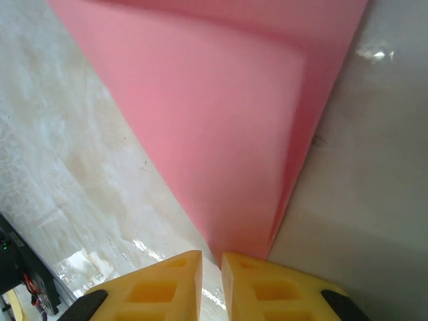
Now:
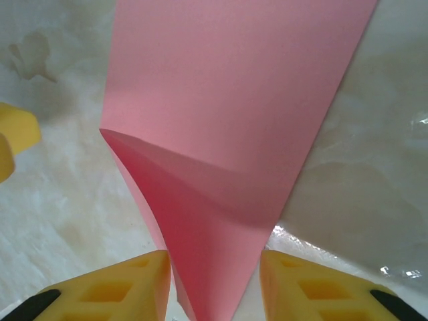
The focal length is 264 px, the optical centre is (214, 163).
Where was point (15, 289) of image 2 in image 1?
[53, 235]
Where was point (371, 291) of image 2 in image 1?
on the gripper
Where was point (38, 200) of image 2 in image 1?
[45, 131]
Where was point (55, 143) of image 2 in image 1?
[41, 48]
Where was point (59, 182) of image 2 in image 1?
[55, 101]
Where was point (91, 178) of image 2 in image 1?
[78, 85]
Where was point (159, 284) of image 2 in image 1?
on the gripper
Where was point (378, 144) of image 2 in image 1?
out of view
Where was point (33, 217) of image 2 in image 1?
[46, 152]
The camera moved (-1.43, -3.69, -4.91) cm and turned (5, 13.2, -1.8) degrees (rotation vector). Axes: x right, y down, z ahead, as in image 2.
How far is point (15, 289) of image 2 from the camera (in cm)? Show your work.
Match in image 1: (53, 235)
Lens distortion: small
With the camera's turn undone = (53, 235) rotated by (-5, -13.2, 1.8) degrees = (-57, 271)
Parallax in x = -57 - 15 = -72 px
Pixels from centre = -57 - 214 = -271 px
Depth = (focal length * move right - pixels from centre * move ahead) / parallax = (264 * (-1.43) - (-271) * (-4.91)) / (-72) = (-377.52 - 1330.61) / (-72) = -1708.13 / (-72) = 23.7 cm
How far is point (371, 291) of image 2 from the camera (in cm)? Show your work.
Match in image 1: it moves with the camera, so can't triangulate
Depth ≈ 6.2 cm
